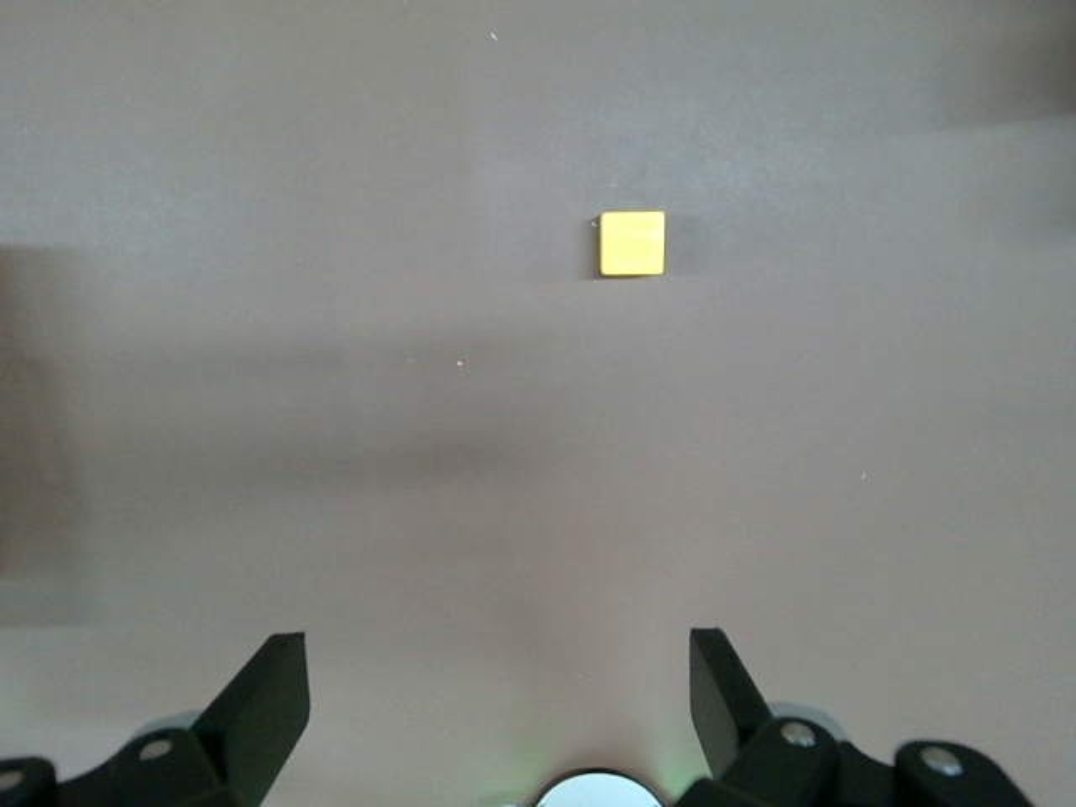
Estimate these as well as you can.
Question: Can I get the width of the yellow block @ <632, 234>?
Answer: About 5.0cm across.

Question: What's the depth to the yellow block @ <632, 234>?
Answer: The depth is 52.7cm.

